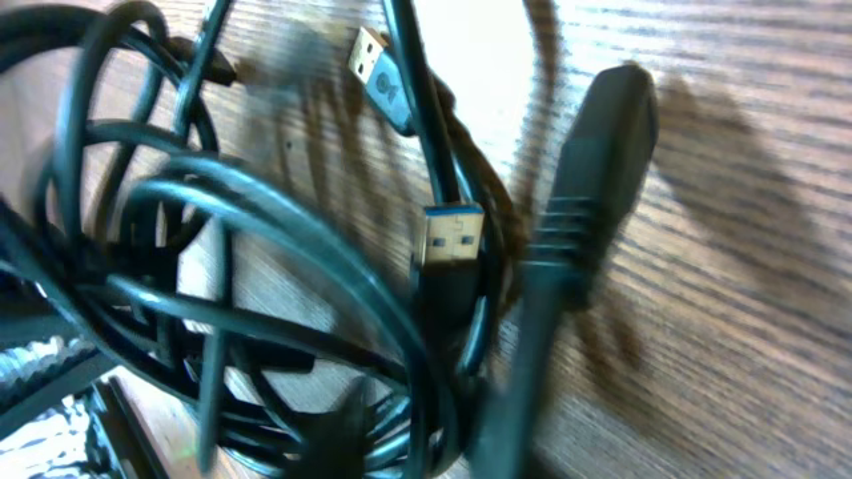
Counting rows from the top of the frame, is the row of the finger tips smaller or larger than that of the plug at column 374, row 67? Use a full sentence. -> The row number is larger for the finger tips.
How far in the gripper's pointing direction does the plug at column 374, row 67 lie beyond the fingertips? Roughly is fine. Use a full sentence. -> The approach-axis offset between the TCP and the plug at column 374, row 67 is 6 cm.
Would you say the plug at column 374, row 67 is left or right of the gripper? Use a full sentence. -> From the hand's current position, the plug at column 374, row 67 is to the left.
